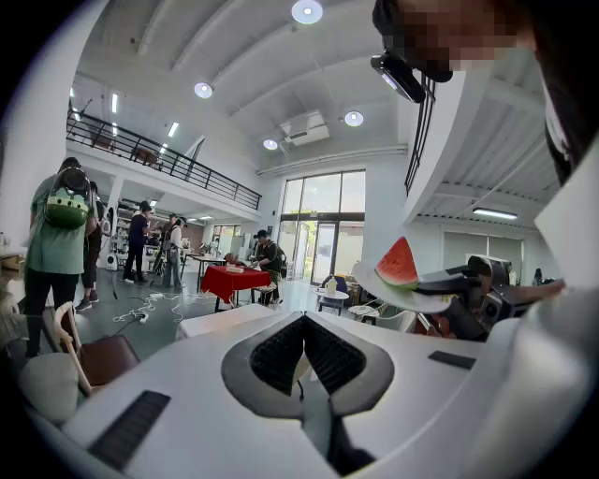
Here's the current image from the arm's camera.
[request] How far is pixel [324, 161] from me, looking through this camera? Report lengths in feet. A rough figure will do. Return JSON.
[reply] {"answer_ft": 16}
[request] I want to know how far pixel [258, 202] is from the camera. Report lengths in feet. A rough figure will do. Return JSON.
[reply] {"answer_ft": 21}
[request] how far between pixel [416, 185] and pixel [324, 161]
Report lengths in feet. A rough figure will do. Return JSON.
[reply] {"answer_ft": 12}
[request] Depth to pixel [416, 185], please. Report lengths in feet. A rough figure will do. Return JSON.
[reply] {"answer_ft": 7}
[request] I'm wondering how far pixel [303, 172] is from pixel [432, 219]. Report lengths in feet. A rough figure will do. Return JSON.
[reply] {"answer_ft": 16}
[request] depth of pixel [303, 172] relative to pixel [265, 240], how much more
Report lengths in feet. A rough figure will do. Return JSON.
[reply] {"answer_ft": 10}
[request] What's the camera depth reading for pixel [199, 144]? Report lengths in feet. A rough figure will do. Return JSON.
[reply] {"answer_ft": 13}
